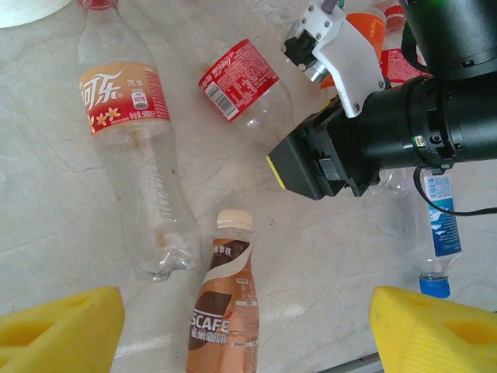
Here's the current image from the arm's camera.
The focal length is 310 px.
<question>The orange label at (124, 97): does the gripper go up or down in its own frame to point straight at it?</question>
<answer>Up</answer>
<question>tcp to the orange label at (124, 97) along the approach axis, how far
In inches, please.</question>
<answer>Around 6.1 inches</answer>
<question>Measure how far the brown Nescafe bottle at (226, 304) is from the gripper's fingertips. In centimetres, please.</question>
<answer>Around 16.3 centimetres</answer>
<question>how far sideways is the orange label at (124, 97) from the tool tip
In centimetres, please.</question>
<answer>Left: 8.6 centimetres</answer>
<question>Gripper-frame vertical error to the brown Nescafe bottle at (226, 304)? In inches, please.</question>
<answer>Down: 4.7 inches</answer>
